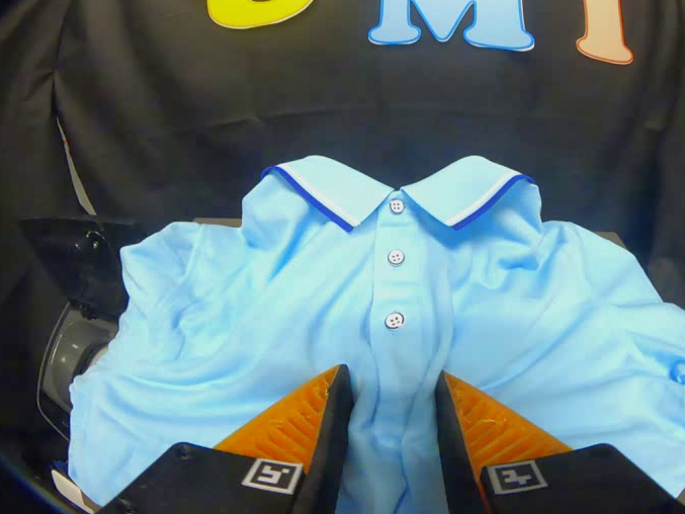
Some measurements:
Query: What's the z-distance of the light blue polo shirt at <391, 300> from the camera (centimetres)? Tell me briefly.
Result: It's roughly 16.1 cm from the lens.
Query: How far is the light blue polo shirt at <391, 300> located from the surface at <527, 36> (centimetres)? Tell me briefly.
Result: Roughly 74.8 cm in a straight line.
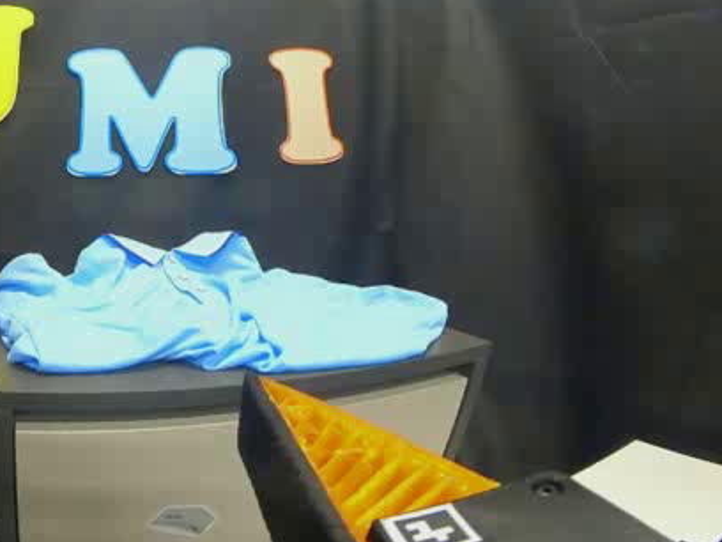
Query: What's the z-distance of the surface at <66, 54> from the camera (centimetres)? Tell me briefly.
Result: It's roughly 99.4 cm from the lens.
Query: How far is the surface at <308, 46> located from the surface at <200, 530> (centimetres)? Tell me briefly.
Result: Roughly 120.7 cm in a straight line.
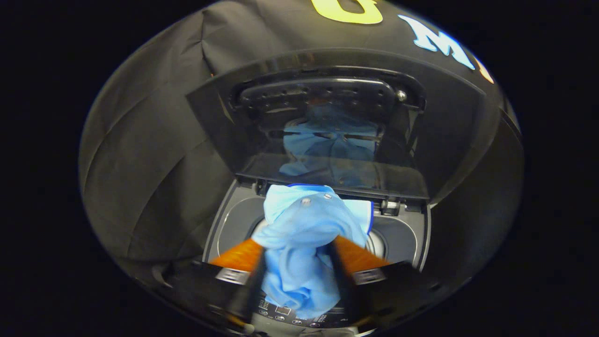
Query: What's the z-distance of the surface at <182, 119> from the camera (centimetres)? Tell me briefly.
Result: It's roughly 41.8 cm from the lens.
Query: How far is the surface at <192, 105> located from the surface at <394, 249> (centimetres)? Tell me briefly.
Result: Roughly 39.7 cm in a straight line.
